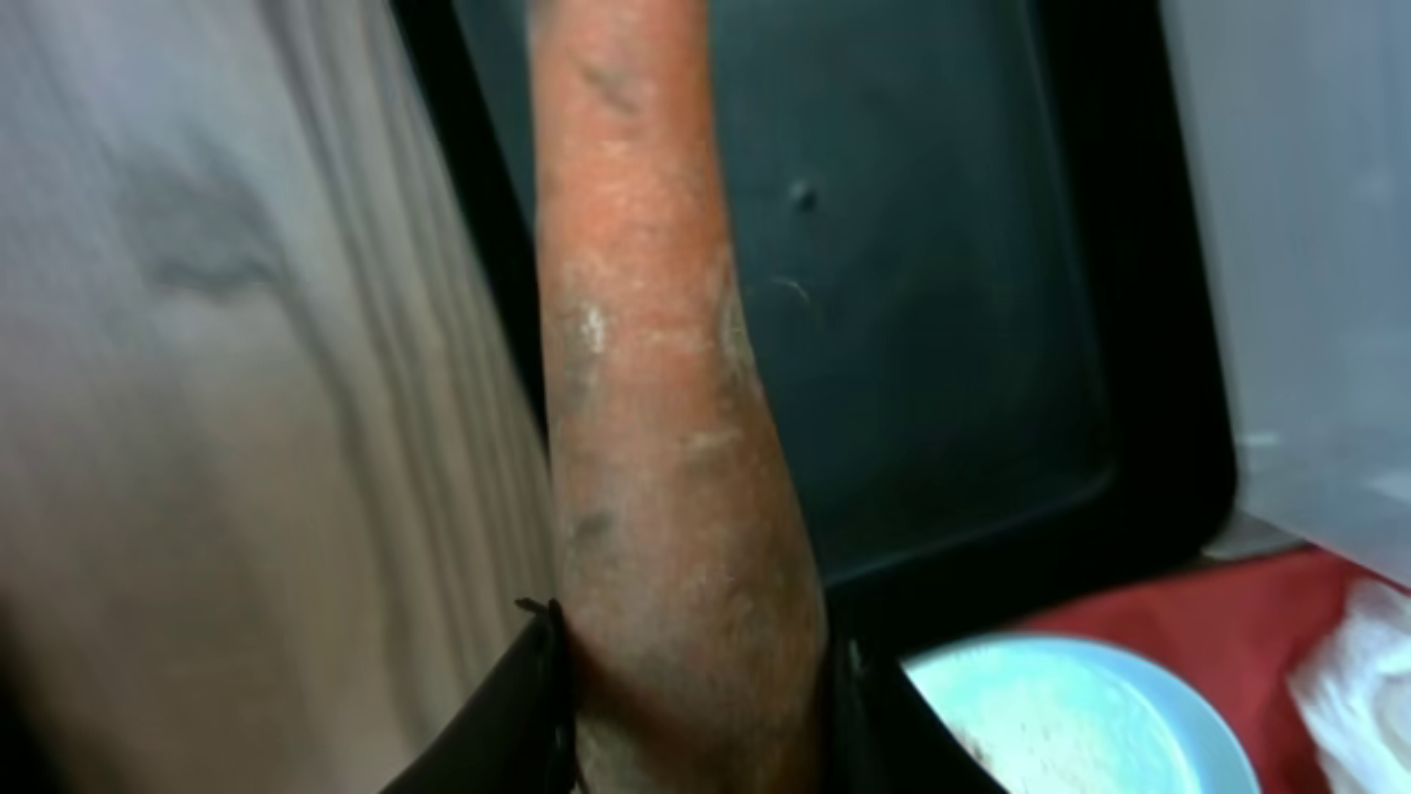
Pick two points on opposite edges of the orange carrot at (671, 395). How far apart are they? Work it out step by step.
Real size ≈ 2.9 cm
Edge pixels: (548, 411), (761, 385)
Size in pixels = √((761 − 548)² + (411 − 385)²) = 215 px
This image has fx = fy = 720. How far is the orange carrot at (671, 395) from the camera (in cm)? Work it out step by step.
Distance from the camera = focal length × real size / size in pixels = 720 × 2.9 / 215 = 9.7 cm
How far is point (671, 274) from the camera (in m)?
0.09
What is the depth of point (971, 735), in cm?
24.6
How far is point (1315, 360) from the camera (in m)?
0.25
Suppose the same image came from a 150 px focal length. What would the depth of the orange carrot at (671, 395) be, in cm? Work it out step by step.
Distance from the camera = focal length × real size / size in pixels = 150 × 2.9 / 215 = 2.0 cm
